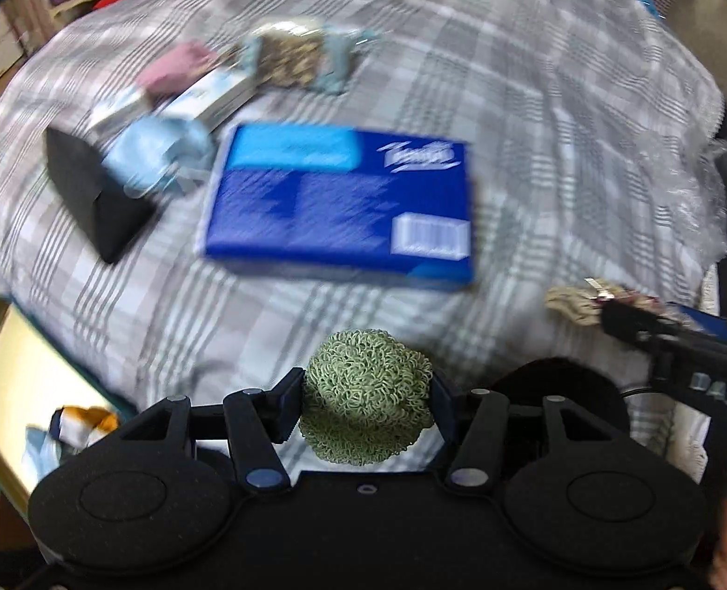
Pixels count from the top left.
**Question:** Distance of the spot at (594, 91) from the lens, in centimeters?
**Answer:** 39.7 centimeters

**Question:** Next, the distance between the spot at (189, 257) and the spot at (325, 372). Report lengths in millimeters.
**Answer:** 166 millimeters

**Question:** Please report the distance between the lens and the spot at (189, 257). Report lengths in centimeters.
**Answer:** 23.3 centimeters

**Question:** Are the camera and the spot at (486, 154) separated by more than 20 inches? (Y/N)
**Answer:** N

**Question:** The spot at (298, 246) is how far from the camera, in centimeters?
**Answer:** 17.9 centimeters

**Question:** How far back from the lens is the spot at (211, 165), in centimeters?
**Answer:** 23.6 centimeters

